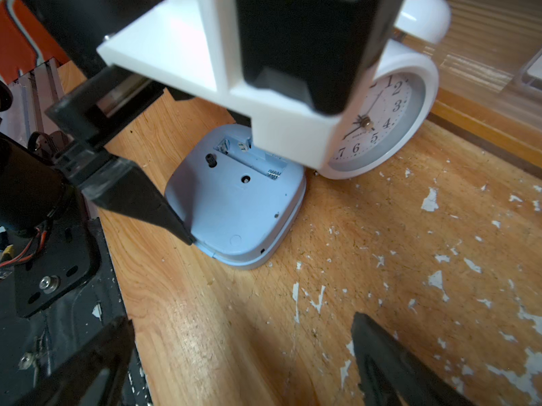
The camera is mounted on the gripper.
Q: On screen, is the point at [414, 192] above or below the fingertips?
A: Above
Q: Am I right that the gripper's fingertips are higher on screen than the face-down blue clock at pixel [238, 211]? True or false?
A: False
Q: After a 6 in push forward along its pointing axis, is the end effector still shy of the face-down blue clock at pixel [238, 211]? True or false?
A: False
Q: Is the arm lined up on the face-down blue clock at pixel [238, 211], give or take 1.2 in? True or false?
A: True
